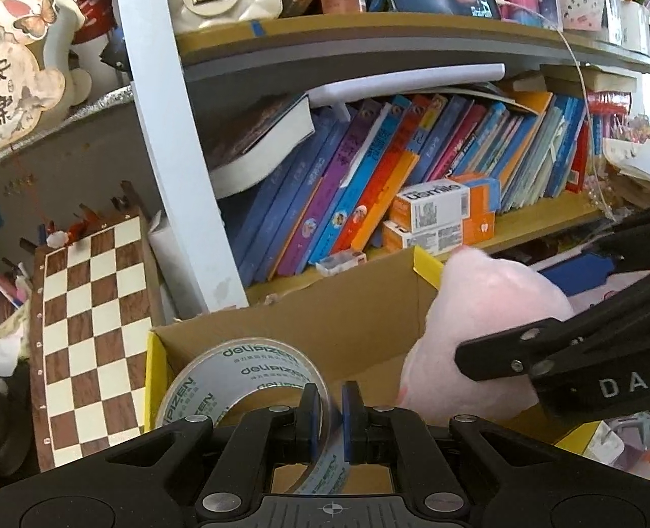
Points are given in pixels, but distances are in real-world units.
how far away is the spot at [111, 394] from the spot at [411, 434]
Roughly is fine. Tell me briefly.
Just about 28 centimetres.
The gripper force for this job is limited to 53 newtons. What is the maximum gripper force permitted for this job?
The maximum permitted gripper force is 53 newtons.
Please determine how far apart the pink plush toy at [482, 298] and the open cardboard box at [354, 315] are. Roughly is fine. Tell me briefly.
My estimate is 18 centimetres.
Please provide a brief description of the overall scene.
An open cardboard box sits in front of cluttered shelves, with a large roll of tape and a soft pink object at its opening. Behind it, a row of colourful books leans on a shelf beside small orange and white boxes, and a chessboard stands to the left. Black gripper parts are visible along the bottom and right side of the view.
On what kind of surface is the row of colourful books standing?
The books are standing on a wooden shelf.
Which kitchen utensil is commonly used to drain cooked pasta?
A colander.
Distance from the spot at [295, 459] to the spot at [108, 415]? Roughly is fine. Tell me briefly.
Somewhere around 24 centimetres.
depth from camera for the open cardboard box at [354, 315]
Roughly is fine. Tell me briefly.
33 centimetres, roughly.
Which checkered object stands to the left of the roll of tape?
A brown and white chessboard.
